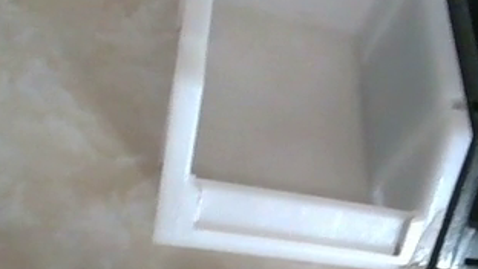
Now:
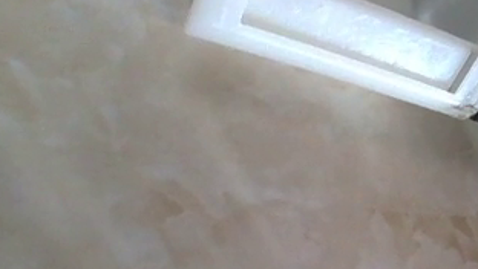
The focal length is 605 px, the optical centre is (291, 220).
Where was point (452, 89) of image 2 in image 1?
[396, 252]
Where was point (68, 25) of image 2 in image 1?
[68, 248]
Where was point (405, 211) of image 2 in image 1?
out of view
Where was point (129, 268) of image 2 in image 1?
out of view
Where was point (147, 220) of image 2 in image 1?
out of view
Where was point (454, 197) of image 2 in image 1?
out of view
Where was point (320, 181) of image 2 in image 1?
out of view
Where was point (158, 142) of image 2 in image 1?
out of view
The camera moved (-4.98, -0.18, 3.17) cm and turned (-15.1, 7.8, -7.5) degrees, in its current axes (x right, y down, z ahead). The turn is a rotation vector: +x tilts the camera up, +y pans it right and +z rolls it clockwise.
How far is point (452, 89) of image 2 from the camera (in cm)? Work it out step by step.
In image 1: (396, 252)
Lens distortion: small
With the camera's turn undone = (396, 252) rotated by (15.1, -7.8, 7.5) degrees = (319, 100)
Shift in x = 319 - 452 = -133 px
Pixels from centre = 319 - 291 = 28 px
Depth = (focal length * move right - pixels from centre * move ahead) / shift = (605 * (-4.98) - 28 * 3.17) / (-133) = (-3012.9 - 88.76) / (-133) = -3101.66 / (-133) = 23.3 cm
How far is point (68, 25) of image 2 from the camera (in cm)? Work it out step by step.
In image 1: (68, 248)
Lens distortion: small
With the camera's turn undone = (68, 248) rotated by (15.1, -7.8, 7.5) degrees = (-31, 45)
Shift in x = -31 - 68 = -99 px
Pixels from centre = -31 - 291 = -322 px
Depth = (focal length * move right - pixels from centre * move ahead) / shift = (605 * (-4.98) - (-322) * 3.17) / (-99) = (-3012.9 - (-1020.74)) / (-99) = -1992.16 / (-99) = 20.1 cm
